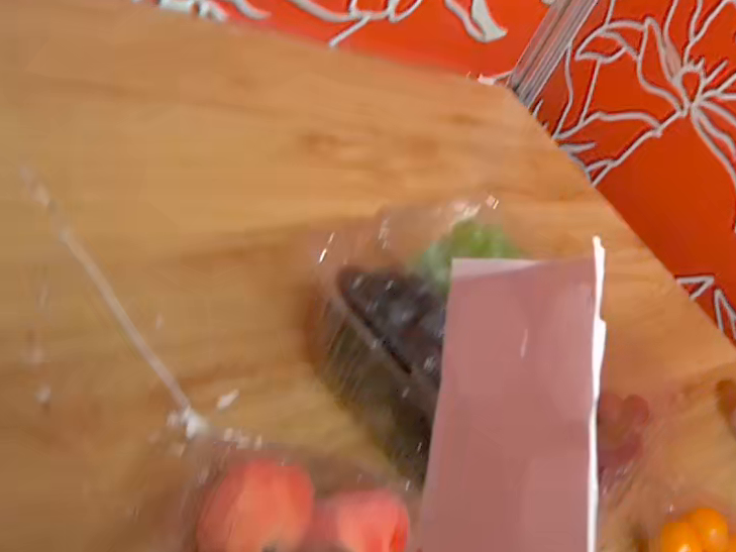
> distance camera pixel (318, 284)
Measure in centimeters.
45.3 centimeters
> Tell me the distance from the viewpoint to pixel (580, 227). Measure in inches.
26.8 inches
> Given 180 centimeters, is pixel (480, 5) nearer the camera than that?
Yep
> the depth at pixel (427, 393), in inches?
13.3 inches
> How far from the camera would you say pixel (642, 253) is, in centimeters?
71.5 centimeters
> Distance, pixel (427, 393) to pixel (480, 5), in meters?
0.608 meters
